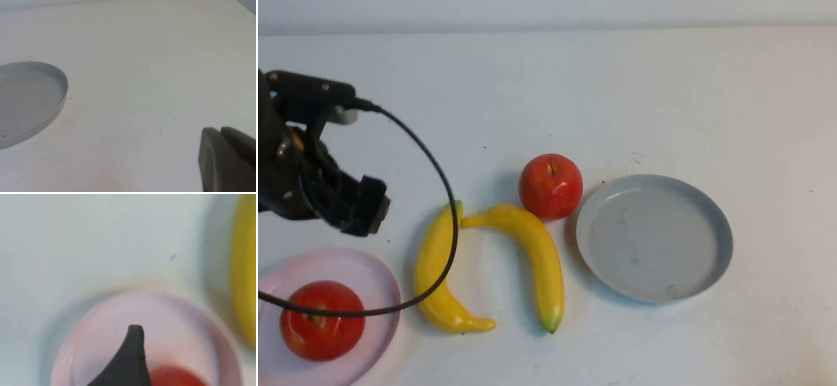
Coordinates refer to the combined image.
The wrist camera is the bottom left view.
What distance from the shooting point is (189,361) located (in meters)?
0.243

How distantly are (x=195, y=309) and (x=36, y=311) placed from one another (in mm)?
167

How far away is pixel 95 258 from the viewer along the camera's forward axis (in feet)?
0.828

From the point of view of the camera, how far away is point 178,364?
0.245m

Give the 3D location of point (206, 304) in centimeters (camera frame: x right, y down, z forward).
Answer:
(8.0, 1.1, 24.2)

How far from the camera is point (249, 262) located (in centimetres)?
20.3

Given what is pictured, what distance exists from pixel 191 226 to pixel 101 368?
0.172 m

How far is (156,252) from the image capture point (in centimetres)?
24.5

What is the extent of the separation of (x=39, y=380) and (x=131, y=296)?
0.456ft

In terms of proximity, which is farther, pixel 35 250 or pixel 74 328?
pixel 35 250

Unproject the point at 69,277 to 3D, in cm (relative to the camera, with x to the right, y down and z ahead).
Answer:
(-6.0, -1.7, 25.7)

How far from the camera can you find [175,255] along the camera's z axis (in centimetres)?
24.3

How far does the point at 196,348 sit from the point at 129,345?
0.563 ft

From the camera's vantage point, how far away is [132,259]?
248mm

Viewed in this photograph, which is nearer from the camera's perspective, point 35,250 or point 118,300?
point 118,300

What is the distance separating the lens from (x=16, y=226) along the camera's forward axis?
259mm

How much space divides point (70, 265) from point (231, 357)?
0.184m

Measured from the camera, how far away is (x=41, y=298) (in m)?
0.261

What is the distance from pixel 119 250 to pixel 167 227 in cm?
5.3

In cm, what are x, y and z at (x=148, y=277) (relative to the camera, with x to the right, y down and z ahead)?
(2.2, -1.6, 24.7)
